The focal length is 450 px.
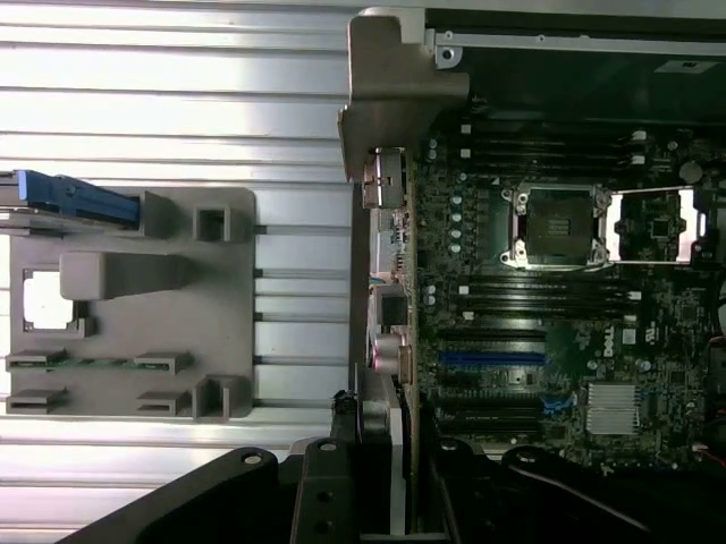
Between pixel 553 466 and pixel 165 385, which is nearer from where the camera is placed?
pixel 553 466

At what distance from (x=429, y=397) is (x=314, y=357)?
0.109 m

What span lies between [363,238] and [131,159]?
0.224 meters

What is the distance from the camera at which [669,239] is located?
38.4cm

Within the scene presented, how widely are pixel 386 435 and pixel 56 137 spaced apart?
43.7cm

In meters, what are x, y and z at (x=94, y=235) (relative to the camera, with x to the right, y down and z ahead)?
(-0.239, -0.038, 0.395)

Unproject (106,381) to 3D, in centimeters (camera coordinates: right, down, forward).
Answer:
(-23.1, 9.4, 39.9)

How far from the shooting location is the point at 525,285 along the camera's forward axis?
0.389m

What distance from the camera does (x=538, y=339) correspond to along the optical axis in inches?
15.33

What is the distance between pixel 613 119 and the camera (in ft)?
1.237

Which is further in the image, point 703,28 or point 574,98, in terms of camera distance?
point 574,98

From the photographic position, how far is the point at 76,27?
39.9 centimetres

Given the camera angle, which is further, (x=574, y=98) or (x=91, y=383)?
(x=91, y=383)

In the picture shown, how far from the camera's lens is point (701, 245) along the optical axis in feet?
1.270

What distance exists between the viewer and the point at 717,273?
0.389m

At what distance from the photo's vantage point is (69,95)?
0.401 metres

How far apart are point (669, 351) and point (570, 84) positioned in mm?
257
